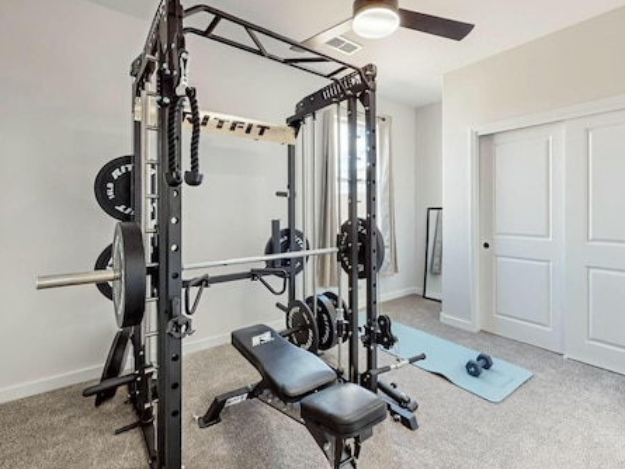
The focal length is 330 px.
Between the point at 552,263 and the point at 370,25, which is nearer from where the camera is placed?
the point at 370,25

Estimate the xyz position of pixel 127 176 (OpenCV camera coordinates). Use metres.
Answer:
(-1.21, -0.39, 2.16)

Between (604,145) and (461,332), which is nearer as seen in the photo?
(604,145)

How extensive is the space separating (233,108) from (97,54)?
1122mm

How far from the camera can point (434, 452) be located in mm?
1851

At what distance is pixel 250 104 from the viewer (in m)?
3.20

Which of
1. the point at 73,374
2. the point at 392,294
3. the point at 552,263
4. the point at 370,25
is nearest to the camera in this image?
the point at 370,25

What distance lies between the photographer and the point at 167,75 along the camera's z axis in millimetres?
1318

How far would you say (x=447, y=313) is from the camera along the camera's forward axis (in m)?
3.84

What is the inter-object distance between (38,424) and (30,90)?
2128 mm

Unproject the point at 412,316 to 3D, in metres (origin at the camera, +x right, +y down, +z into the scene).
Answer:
(1.19, 0.95, 4.07)

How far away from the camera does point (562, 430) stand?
2033 millimetres

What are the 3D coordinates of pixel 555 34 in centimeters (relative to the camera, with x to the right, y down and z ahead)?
(209, -173, 275)

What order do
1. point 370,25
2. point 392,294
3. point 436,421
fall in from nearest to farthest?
point 370,25 → point 436,421 → point 392,294

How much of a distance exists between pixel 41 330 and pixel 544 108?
4365 millimetres

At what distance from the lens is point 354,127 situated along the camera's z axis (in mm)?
2031

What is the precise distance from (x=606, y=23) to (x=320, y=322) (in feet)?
10.4

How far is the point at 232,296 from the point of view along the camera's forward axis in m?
3.26

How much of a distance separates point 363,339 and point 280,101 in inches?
97.7

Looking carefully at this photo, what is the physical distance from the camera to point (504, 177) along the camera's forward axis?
335 centimetres

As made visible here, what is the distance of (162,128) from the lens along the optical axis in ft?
4.50

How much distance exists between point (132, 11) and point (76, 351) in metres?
2.61

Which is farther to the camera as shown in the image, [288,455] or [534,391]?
[534,391]
